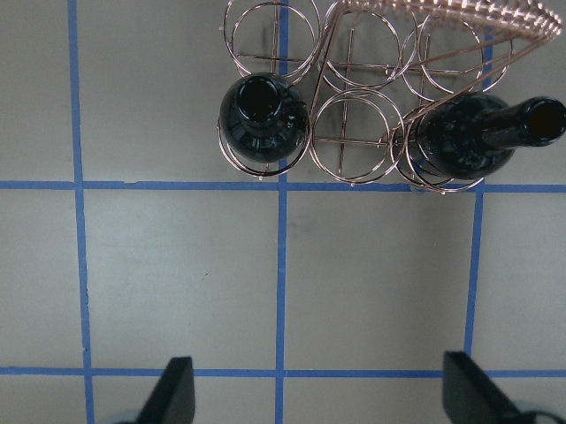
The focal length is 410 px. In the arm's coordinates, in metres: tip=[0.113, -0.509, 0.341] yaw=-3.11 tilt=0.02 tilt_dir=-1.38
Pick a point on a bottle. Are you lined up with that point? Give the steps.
Bottle: pixel (263, 115)
Where the gripper would land: (297, 240)
Offset right in the picture ~ -0.023 m
Offset up in the picture ~ 0.109 m
Picture right, in the arm's axes = (cos(yaw), sin(yaw)) = (cos(-3.11), sin(-3.11)) = (-1.000, -0.032)
Picture up, in the arm's axes = (-sin(yaw), cos(yaw)) = (0.032, -1.000)
Move = offset right * picture right + offset up * picture up = -0.023 * (-1.000, -0.032) + 0.109 * (0.032, -1.000) = (0.026, -0.108) m
New position = tip + move = (0.113, -0.509) + (0.026, -0.108) = (0.139, -0.617) m
Length of the move = sqrt(0.026**2 + (-0.108)**2) = 0.111 m
Lined up (within 0.02 m)? 0.111 >= 0.02, so no
